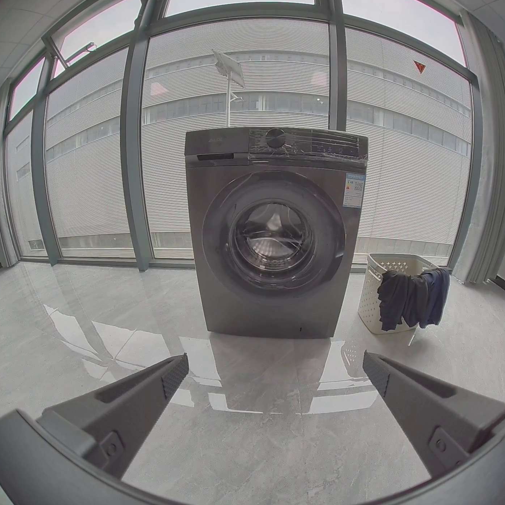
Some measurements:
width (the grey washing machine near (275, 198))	23 in.
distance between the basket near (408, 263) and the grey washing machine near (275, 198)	35 in.
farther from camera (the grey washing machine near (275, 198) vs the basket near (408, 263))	The basket.
